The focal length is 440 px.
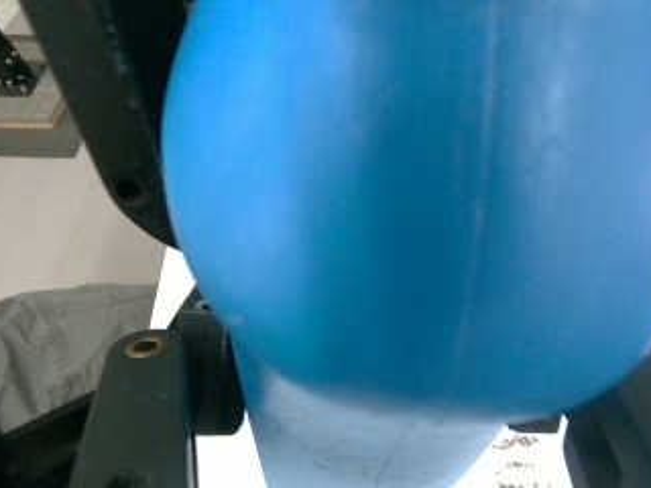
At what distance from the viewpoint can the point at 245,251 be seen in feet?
0.16

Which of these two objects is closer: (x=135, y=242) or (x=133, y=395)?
(x=133, y=395)

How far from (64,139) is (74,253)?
1.420ft

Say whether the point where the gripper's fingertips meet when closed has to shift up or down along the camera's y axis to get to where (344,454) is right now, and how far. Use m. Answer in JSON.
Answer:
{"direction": "down", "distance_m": 0.028}

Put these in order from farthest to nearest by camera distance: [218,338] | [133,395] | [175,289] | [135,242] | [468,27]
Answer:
[135,242] > [175,289] > [218,338] > [133,395] > [468,27]

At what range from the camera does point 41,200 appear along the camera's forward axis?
1.21 meters

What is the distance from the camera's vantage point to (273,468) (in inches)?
3.82

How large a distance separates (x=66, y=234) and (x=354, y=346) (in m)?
1.29

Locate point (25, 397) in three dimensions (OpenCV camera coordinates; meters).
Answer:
(-0.264, 0.135, 0.383)

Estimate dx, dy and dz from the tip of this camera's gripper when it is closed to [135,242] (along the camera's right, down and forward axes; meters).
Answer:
(-0.494, -0.009, 1.011)

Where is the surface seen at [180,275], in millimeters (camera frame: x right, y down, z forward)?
(-110, 24, 332)

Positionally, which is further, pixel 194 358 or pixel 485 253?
pixel 194 358

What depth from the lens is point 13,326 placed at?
406mm

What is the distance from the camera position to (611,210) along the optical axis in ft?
0.15

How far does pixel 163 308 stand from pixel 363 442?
0.28 m

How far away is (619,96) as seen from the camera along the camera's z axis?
43 mm

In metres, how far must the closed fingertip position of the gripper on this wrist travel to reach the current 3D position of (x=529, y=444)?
0.22

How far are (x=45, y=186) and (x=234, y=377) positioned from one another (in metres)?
1.40

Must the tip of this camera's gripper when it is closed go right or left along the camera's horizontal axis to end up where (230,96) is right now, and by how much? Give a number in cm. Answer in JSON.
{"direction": "left", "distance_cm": 1.7}

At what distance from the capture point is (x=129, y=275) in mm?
1069

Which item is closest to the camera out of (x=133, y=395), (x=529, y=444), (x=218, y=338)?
(x=133, y=395)

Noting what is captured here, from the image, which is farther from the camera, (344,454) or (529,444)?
(529,444)

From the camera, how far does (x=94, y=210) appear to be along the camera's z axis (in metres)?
1.18

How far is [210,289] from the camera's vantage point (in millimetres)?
54

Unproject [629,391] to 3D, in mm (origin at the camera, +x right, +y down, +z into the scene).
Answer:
(43, 21, 62)

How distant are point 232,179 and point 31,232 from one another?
1.35m

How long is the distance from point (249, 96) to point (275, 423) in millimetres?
55
